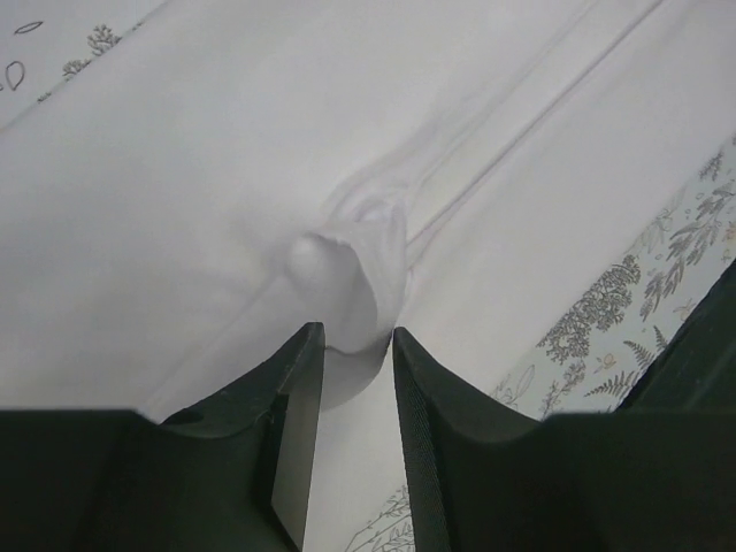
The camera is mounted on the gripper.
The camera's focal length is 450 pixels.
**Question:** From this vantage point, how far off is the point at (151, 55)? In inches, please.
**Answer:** 6.0 in

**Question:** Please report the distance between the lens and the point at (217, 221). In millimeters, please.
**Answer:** 174 mm

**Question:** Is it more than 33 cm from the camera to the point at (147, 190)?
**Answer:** No

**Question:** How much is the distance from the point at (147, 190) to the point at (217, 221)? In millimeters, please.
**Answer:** 27 mm

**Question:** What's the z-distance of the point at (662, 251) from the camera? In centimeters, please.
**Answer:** 28.2 cm

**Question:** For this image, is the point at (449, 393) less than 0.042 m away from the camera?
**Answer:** No

